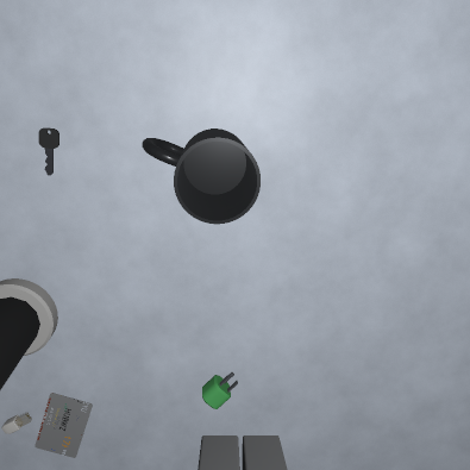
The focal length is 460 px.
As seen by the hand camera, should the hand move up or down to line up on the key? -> up
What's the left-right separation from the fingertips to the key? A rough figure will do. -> 0.18 m to the left
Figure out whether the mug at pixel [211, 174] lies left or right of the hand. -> left
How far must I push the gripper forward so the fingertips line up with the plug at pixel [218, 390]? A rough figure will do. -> ~0.36 m
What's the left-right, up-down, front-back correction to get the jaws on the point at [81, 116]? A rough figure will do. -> 0.15 m to the left, 0.06 m up, 0.40 m forward
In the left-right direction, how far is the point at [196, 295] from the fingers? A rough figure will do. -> 0.03 m to the left
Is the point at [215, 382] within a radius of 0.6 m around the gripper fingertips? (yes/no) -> yes
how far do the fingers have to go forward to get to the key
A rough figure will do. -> ~0.39 m
